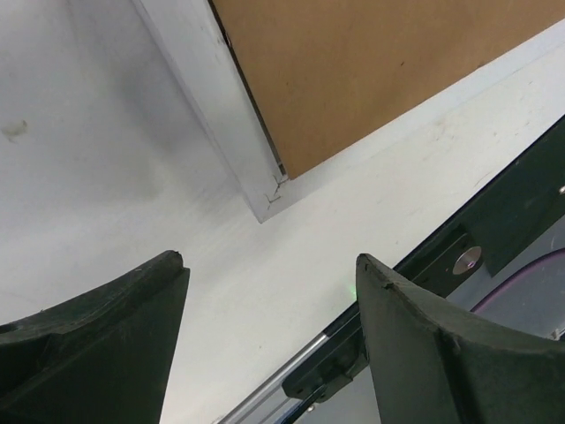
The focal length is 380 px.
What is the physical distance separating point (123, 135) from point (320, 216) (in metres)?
0.117

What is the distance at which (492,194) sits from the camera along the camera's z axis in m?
0.291

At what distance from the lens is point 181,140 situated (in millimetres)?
159

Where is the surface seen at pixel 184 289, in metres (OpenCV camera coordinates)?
(-0.037, 0.030, 0.146)

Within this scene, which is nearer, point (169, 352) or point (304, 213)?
point (169, 352)

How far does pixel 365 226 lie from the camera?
249mm

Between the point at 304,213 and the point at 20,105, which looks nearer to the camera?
the point at 20,105

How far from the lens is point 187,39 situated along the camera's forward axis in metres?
0.120

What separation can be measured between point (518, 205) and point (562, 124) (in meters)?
0.071

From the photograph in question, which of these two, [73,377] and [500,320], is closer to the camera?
[73,377]

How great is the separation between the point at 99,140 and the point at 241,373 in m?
0.210

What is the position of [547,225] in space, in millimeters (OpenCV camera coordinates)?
(259, 13, 369)

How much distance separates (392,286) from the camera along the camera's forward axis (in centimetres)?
10.3

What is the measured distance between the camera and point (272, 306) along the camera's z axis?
0.254 meters

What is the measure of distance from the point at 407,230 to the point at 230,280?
0.132m

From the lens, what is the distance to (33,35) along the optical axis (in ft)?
0.386

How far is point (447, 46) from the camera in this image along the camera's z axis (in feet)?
0.546

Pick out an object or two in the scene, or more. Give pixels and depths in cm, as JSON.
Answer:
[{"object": "metal rail", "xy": [440, 256], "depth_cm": 30.1}]
